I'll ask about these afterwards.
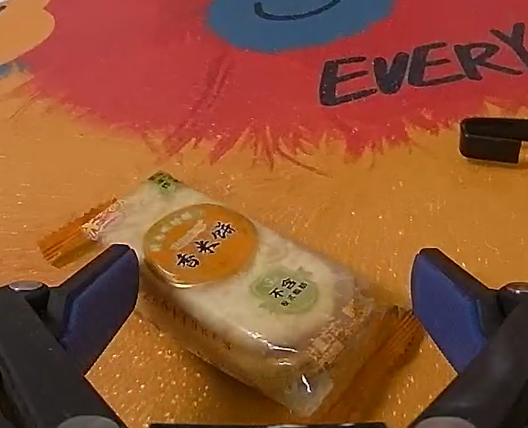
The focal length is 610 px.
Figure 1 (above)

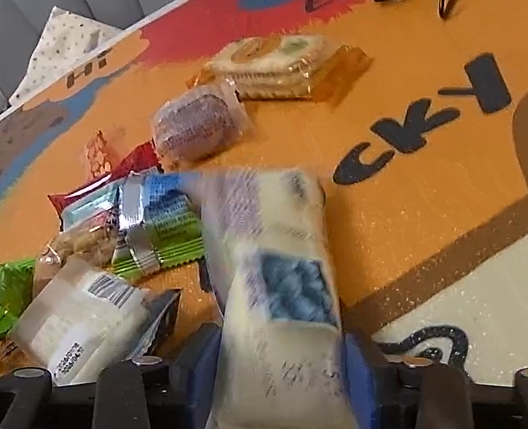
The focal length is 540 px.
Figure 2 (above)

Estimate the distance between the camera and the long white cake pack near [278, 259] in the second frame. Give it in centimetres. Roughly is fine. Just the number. 15
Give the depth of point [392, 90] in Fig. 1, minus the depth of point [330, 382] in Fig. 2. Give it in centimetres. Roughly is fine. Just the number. 10
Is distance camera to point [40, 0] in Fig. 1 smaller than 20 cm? no
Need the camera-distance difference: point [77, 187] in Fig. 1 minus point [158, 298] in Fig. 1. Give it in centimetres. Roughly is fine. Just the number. 6
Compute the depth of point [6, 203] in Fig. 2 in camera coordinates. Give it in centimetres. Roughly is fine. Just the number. 39
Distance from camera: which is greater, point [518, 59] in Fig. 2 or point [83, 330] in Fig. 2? point [518, 59] in Fig. 2
